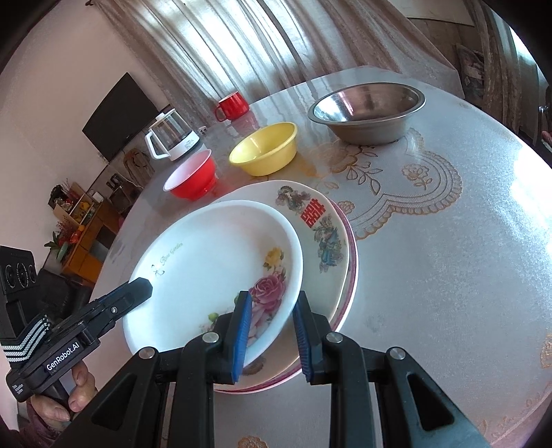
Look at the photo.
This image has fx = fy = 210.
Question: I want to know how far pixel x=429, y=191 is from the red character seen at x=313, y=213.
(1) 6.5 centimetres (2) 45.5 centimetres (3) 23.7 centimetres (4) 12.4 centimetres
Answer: 4

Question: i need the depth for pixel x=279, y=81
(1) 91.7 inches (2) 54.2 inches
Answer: 2

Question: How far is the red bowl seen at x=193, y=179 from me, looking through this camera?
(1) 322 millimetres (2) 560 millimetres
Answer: 1

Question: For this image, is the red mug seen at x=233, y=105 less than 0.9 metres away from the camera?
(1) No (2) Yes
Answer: 2

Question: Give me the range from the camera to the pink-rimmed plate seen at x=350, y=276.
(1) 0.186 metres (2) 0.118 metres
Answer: 2

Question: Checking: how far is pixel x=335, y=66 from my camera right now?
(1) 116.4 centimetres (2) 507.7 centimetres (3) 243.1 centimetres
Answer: 1

